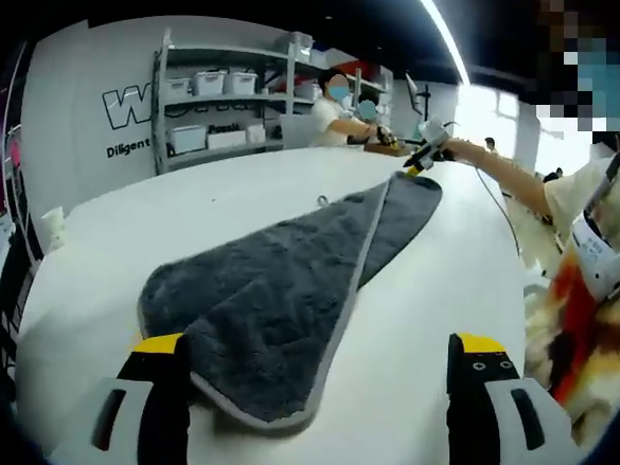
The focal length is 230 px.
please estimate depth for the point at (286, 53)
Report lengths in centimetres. 220.6 centimetres.
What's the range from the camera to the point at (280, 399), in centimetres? 11.7 centimetres.
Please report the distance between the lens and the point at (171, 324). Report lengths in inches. 6.6 inches.
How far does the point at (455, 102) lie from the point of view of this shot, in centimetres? 430.7 centimetres.
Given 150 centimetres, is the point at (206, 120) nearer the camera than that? No.
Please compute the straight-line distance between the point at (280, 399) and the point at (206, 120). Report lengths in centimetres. 292.7 centimetres.
